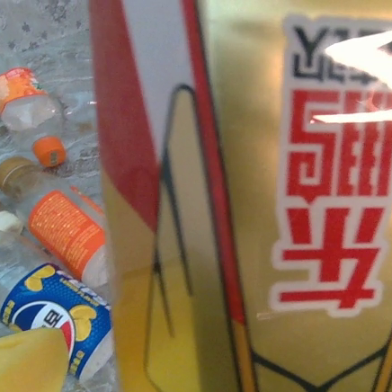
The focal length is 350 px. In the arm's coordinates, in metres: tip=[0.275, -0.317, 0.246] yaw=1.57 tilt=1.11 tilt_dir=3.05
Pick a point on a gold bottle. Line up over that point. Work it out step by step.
Gold bottle: at (305, 234)
Spot straight below the gripper: (224, 349)
Error right in the image ≈ 0.003 m
Error up in the image ≈ 0.002 m
Image right, in the arm's axes = (cos(yaw), sin(yaw)) = (cos(1.57), sin(1.57)) = (0.001, 1.000)
Image up, in the arm's axes = (-sin(yaw), cos(yaw)) = (-1.000, 0.001)
Move = error right · image right + error up · image up = 0.003 · (0.001, 1.000) + 0.002 · (-1.000, 0.001) = (-0.002, 0.003) m
Goal = tip + move = (0.275, -0.317) + (-0.002, 0.003) = (0.273, -0.314) m
Distance to move = √((-0.002)² + 0.003²) = 0.004 m
Lined up already (within 0.02 m)? 0.004 < 0.02, so yes
